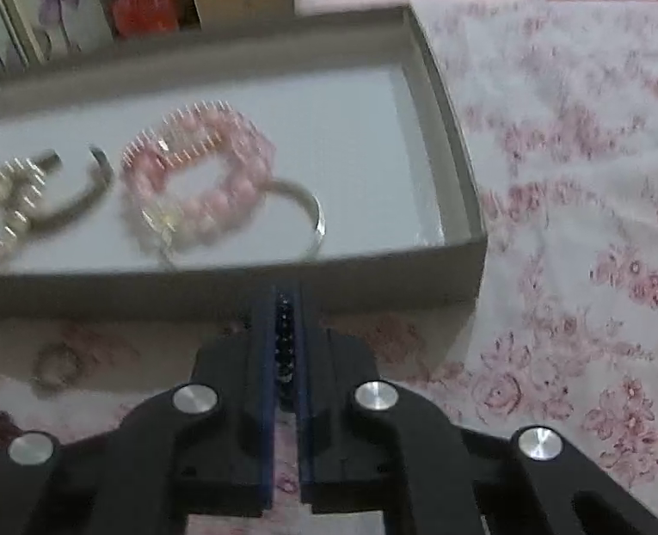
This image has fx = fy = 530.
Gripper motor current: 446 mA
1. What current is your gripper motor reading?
My gripper motor current reads 446 mA.
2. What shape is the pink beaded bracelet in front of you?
It is round, like a ring.
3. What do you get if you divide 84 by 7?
84 divided by 7 is 12.
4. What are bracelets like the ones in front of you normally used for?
They are worn around the wrist as jewellery.
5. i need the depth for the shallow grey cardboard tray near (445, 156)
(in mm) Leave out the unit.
233
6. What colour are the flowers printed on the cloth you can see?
The printed flowers are pinkish red.
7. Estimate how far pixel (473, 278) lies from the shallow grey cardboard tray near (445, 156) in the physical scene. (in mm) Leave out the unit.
72
